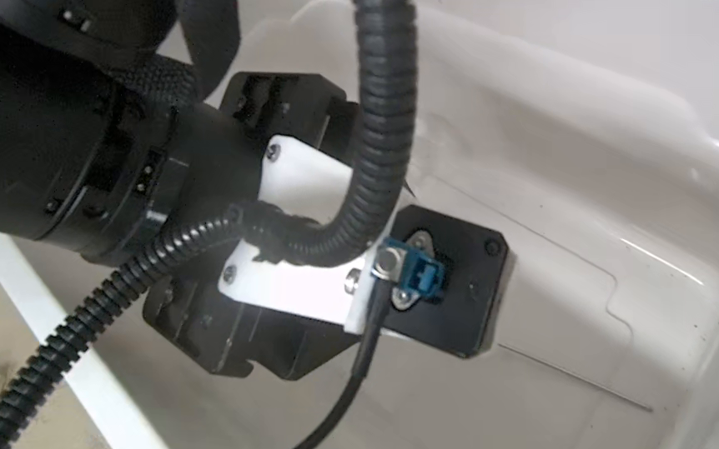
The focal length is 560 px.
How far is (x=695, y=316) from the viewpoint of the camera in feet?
0.953

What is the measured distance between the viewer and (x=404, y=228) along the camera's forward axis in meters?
0.162

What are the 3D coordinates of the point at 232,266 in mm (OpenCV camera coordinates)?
(-40, 12, 189)

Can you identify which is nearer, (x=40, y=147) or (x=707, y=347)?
(x=40, y=147)

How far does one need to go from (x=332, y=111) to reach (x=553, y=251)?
19.1cm

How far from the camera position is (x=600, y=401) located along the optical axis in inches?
11.46

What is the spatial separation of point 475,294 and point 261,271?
68mm

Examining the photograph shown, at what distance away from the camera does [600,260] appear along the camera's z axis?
32.2cm

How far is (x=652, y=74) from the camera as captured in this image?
22.0 centimetres

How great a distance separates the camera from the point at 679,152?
0.241 metres

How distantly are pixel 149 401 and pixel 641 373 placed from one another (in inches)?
9.25

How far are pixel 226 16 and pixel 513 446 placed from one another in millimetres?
250

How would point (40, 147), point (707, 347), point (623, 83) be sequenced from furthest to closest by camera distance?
point (707, 347) > point (623, 83) > point (40, 147)

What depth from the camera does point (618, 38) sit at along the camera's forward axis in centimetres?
21.9

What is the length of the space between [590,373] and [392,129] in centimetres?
25.9

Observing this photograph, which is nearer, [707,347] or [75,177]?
[75,177]

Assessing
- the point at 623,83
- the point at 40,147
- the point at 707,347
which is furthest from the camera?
the point at 707,347

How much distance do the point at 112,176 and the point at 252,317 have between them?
0.062 metres

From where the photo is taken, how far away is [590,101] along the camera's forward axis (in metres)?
0.258

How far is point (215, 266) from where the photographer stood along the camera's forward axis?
0.654 ft

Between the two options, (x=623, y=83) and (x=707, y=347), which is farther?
(x=707, y=347)

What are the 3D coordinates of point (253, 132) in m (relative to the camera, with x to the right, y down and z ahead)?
(-0.036, -0.031, 0.203)

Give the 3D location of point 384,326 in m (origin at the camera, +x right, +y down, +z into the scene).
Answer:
(0.008, 0.026, 0.160)
